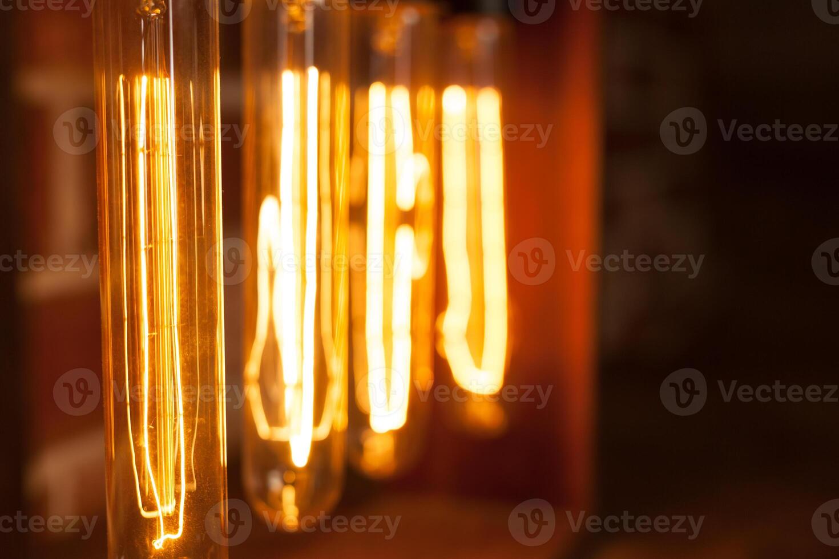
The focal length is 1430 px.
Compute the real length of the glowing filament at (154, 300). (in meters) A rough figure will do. 0.11 m
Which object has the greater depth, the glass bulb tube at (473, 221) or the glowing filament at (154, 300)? the glass bulb tube
